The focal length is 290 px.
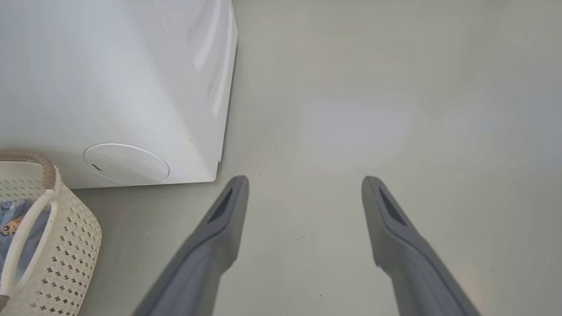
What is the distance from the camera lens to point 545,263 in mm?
363

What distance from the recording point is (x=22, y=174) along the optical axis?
1.262 feet

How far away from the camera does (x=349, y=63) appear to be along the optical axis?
0.61 metres

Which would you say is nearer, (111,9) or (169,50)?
(111,9)

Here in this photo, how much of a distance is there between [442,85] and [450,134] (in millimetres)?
130

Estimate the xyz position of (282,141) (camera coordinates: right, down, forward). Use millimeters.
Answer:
(3, -29, 508)

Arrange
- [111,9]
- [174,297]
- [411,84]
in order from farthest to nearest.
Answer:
[411,84] > [111,9] > [174,297]

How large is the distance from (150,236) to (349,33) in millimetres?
596

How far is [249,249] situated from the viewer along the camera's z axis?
40.8cm

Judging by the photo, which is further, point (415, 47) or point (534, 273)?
point (415, 47)

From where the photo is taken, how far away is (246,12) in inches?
29.99

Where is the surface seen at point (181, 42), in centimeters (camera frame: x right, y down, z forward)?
(-11.0, -12.8, 31.8)

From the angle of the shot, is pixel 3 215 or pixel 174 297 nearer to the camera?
pixel 174 297

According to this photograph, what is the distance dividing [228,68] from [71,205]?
33.5 centimetres

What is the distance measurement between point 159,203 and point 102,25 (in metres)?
0.29

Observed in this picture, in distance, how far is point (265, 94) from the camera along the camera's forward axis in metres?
0.58

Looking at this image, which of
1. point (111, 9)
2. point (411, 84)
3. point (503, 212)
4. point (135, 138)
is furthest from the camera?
point (411, 84)

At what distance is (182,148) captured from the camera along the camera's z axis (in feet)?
1.21

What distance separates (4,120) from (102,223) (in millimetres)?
191

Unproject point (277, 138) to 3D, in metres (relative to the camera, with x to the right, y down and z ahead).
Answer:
(-0.005, -0.035, 0.513)

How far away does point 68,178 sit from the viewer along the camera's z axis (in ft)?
1.41

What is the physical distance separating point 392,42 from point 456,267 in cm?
49.6

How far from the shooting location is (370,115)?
526mm
